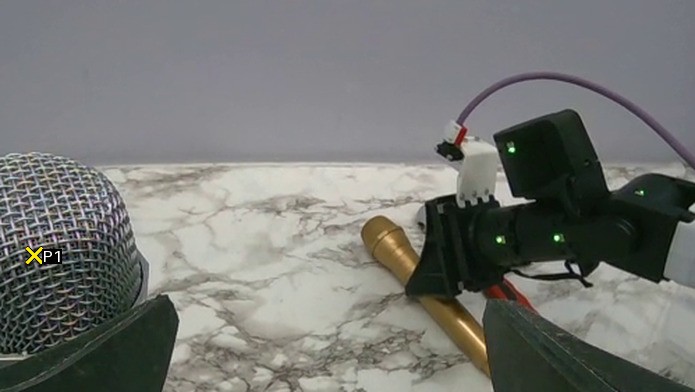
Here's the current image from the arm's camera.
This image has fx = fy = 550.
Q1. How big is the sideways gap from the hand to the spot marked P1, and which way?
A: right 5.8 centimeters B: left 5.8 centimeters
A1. B

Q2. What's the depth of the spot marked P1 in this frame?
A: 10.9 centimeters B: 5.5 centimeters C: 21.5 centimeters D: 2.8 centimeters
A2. A

